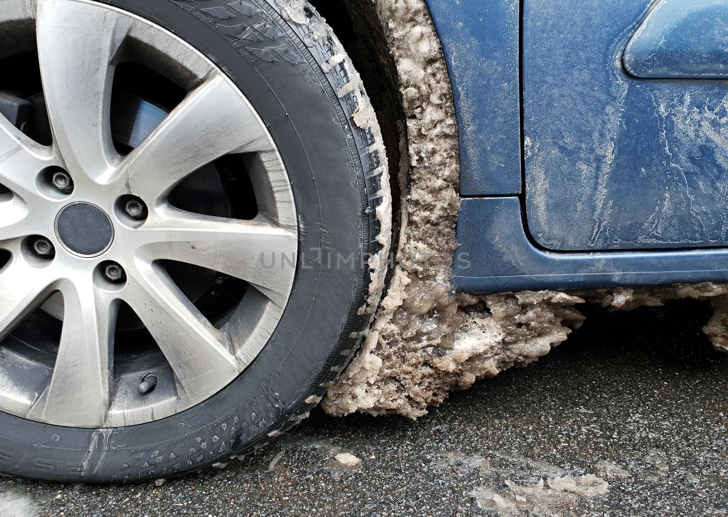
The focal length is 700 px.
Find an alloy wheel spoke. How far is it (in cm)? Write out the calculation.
Pixel: (228, 248)
Opposite edges: (142, 229), (295, 265)
Apparent span = sqrt((295 - 142)^2 + (265 - 229)^2) = 157 px
Actual span: about 16.1 cm
Distance = focal length * actual span / apparent span = 700 * 16.1 / 157 = 71.8 cm
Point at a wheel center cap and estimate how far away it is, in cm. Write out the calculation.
Pixel: (84, 230)
Opposite edges: (58, 214), (111, 244)
Apparent span = sqrt((111 - 58)^2 + (244 - 214)^2) = 61 px
Actual span: about 6.1 cm
Distance = focal length * actual span / apparent span = 700 * 6.1 / 61 = 70.0 cm
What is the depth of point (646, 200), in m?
0.737
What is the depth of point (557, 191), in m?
0.736
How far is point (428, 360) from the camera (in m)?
0.823
